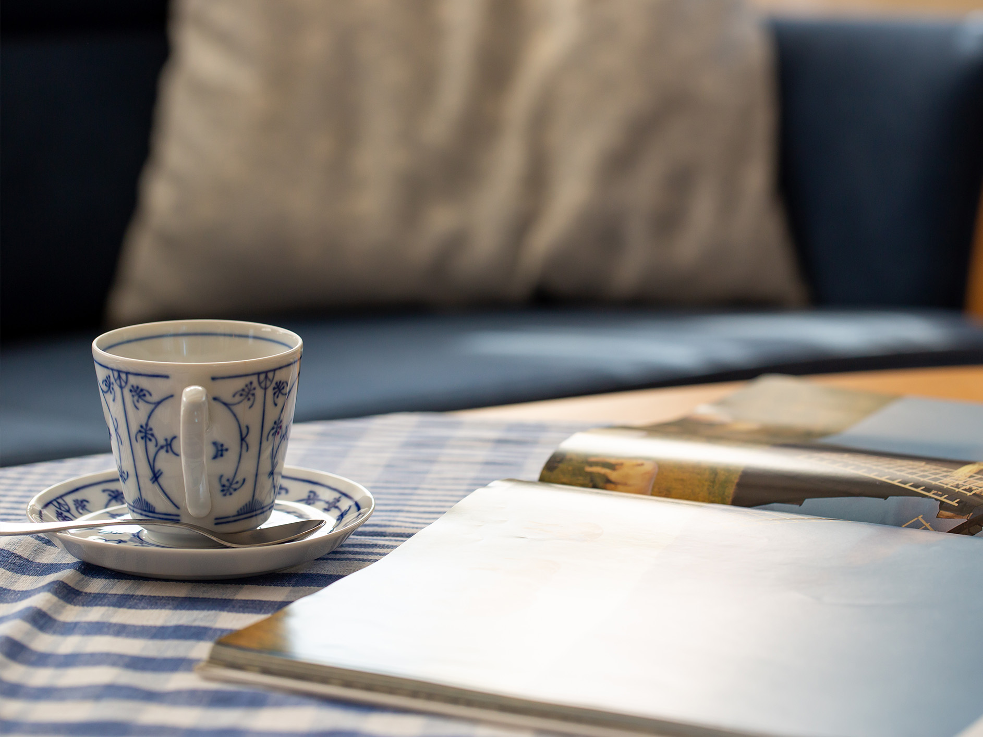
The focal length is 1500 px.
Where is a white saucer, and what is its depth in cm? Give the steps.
Location: (202, 560)
Edge pixels: (27, 516), (369, 513)
Span in the image = √((369 - 27)² + (516 - 513)²) = 342 px
Real span ≈ 13.8 cm
Distance from the camera = focal length · real span / span in the image = 1500 · 13.8 / 342 = 60.5 cm
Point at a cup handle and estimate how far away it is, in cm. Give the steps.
Location: (195, 450)
Edge pixels: (193, 386), (196, 516)
Span in the image = √((196 - 193)² + (516 - 386)²) = 130 px
Real span ≈ 5.0 cm
Distance from the camera = focal length · real span / span in the image = 1500 · 5.0 / 130 = 57.7 cm
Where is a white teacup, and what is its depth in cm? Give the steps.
Location: (198, 419)
Edge pixels: (193, 320), (201, 542)
Span in the image = √((201 - 193)² + (542 - 320)²) = 222 px
Real span ≈ 8.7 cm
Distance from the camera = focal length · real span / span in the image = 1500 · 8.7 / 222 = 58.8 cm
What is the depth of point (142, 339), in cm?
61.9
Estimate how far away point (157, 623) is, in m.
0.539
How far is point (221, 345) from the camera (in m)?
0.637
